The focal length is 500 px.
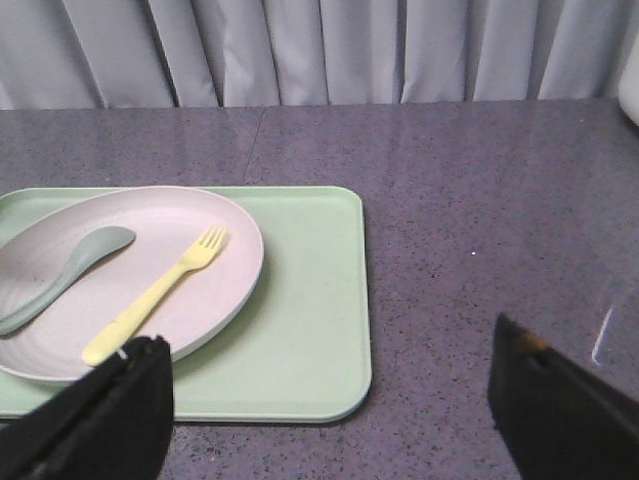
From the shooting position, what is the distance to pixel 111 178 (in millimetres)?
571

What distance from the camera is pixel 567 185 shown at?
0.526 meters

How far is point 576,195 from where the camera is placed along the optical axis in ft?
1.673

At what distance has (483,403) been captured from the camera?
1.083ft

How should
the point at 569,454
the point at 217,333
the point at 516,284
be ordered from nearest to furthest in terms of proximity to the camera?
the point at 569,454
the point at 217,333
the point at 516,284

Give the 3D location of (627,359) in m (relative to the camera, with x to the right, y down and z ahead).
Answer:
(0.212, 0.082, 0.353)

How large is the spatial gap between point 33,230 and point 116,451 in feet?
1.362

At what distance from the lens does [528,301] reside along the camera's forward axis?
399 millimetres

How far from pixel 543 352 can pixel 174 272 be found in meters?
0.367

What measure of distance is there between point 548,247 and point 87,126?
0.586 metres

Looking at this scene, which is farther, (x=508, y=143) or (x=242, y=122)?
(x=242, y=122)

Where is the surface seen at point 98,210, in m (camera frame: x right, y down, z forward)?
(-0.207, -0.027, 0.475)

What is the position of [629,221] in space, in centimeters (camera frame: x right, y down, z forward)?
(28.7, -1.8, 47.3)

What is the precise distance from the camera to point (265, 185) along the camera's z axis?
548mm

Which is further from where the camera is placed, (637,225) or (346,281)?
(637,225)

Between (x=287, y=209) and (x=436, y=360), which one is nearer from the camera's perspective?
(x=436, y=360)

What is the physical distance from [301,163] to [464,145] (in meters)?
0.196

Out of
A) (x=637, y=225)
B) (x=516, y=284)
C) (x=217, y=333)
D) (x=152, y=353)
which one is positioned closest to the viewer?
(x=152, y=353)

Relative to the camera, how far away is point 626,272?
42.0 cm

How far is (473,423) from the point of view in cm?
32.0

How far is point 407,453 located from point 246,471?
9.6cm

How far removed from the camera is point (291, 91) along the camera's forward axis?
70.9 centimetres

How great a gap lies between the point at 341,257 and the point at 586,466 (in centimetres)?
36.7
